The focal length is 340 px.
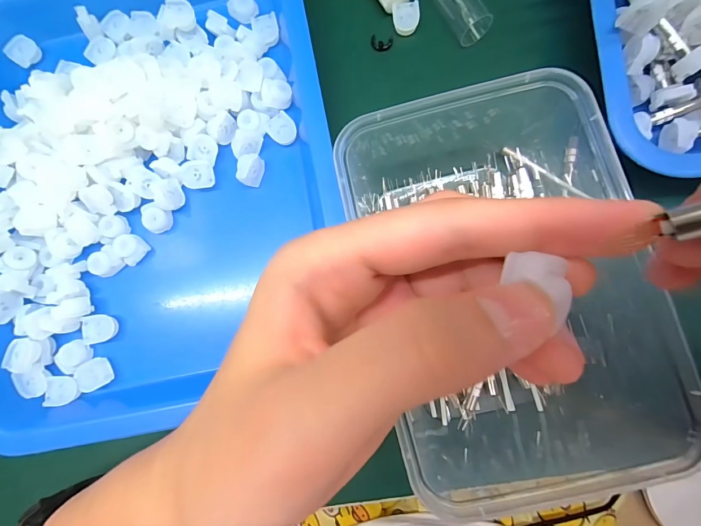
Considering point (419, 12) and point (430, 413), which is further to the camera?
point (419, 12)

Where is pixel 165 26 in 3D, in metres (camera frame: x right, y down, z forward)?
(-0.119, -0.152, 0.219)

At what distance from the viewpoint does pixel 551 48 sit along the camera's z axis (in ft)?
0.696

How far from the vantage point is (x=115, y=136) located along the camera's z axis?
20.1 centimetres

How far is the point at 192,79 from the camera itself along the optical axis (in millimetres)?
205

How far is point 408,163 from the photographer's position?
21.0 centimetres

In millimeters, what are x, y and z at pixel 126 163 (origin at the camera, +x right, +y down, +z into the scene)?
(-138, -61, 209)

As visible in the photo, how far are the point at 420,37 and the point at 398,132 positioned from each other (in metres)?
0.068

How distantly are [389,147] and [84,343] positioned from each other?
0.717 ft

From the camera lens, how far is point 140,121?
0.642ft

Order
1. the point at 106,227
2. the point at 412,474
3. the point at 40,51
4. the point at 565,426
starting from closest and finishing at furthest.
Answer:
the point at 412,474 < the point at 565,426 < the point at 106,227 < the point at 40,51

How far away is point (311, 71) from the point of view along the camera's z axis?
19.3cm

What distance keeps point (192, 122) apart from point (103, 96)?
0.049 meters

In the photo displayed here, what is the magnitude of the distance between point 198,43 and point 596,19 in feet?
0.776

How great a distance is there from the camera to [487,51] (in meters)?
0.223

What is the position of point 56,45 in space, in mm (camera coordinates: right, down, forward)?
(-210, -155, 243)

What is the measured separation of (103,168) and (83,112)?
0.104ft

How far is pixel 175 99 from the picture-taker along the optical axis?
0.200 meters

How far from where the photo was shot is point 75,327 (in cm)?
20.4

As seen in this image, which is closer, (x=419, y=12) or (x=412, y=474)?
(x=412, y=474)

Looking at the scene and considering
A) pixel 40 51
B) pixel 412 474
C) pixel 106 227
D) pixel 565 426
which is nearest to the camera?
pixel 412 474

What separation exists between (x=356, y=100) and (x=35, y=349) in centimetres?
24.9
